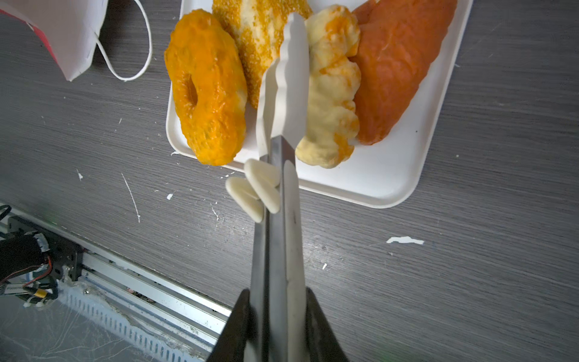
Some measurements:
> Say which is nearer to the lens: the surface at (417,62) or the surface at (333,263). Tell me briefly.
Pretty sure it's the surface at (417,62).
> What distance separates the surface at (337,330) from the camera (inches)? Tell me briefly.
The camera is 9.5 in from the surface at (337,330).
> how far is the surface at (352,325) from the surface at (95,127) in real life
(in inches) Tell me briefly.
Straight line: 18.2 in.
> So how much further back is the surface at (197,302) than the surface at (352,325), then (inches)? Tell me briefly.
Around 2.4 in, I think.
> How far does the surface at (95,127) lie from the point of view of this shot (inches)? Tell me briefly.
Around 13.0 in.
> So how far away from us is the surface at (457,110) in this picture (inches)? Tell me briefly.
7.6 in, roughly.
